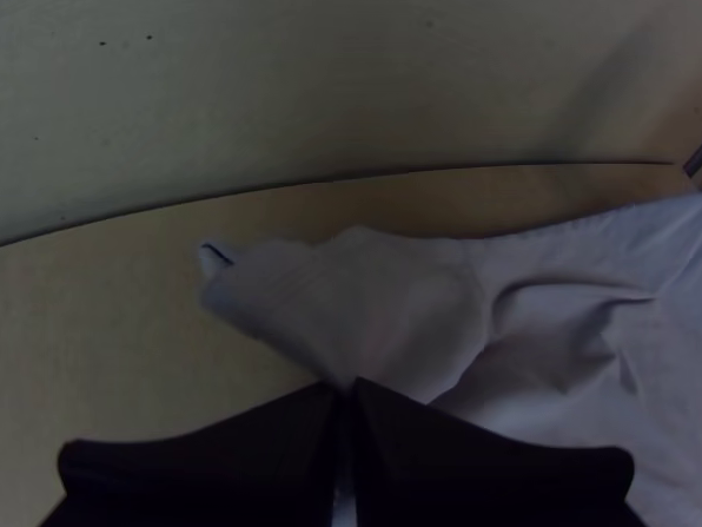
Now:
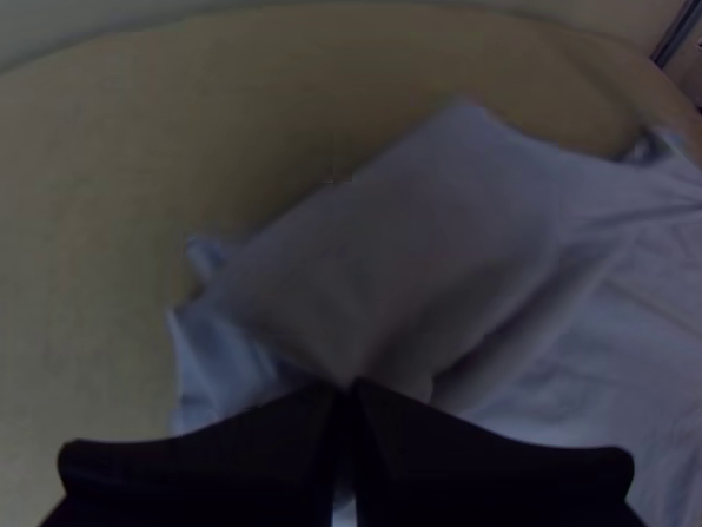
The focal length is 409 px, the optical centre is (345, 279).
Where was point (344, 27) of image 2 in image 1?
[405, 223]
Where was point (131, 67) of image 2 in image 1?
[150, 289]
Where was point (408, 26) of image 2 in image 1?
[473, 210]
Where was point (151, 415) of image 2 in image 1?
out of view
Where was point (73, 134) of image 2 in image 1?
[96, 401]
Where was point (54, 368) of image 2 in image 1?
out of view
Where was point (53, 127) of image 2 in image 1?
[68, 380]
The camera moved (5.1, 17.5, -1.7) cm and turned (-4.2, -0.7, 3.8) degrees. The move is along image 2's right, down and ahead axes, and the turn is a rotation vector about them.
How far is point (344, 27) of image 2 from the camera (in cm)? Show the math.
Match in image 1: (405, 223)
Lens distortion: too large to triangulate
Estimated depth ≈ 34.9 cm
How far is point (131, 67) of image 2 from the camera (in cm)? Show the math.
Match in image 1: (150, 289)
Lens distortion: too large to triangulate
Estimated depth ≈ 27.4 cm
